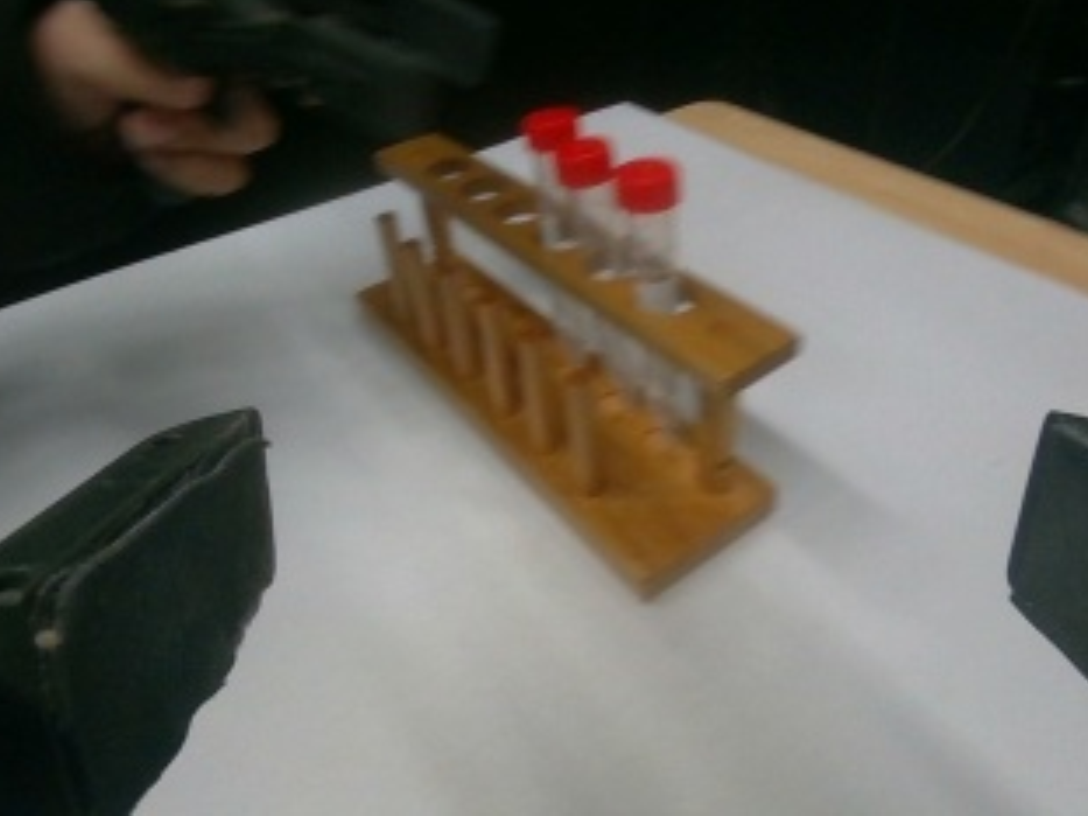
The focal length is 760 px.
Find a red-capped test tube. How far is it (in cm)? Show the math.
Position in the image: (648, 183)
Endpoints: (646, 158), (656, 309)
Apparent size = sqrt((656 - 646)^2 + (309 - 158)^2) = 151 px
True size: about 5.0 cm
Depth = focal length * true size / apparent size = 760 * 5.0 / 151 = 25.2 cm
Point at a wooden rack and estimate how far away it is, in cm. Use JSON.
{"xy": [648, 481], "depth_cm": 29.6}
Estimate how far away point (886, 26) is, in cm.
138.5
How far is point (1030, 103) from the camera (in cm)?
140.8
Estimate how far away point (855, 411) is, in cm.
33.9
